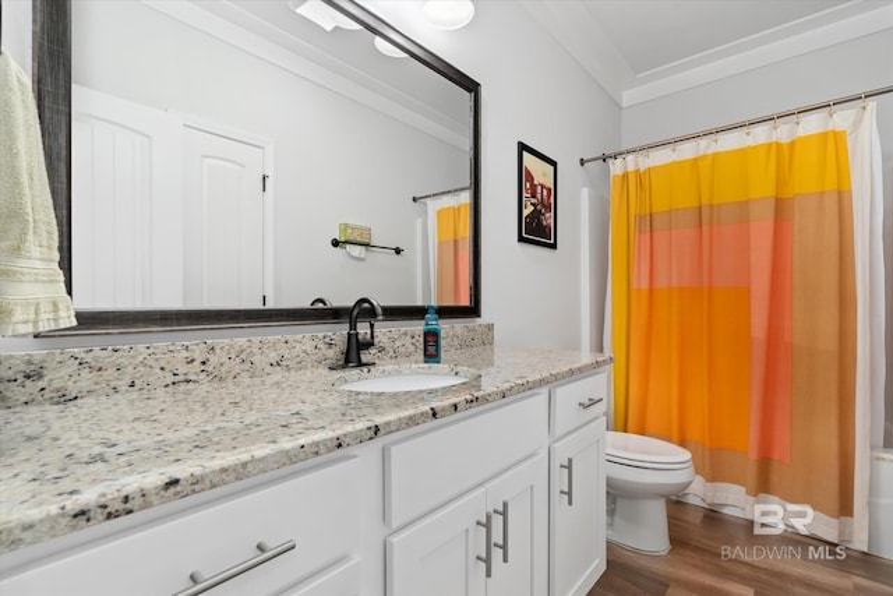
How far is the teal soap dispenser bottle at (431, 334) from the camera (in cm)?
134.2
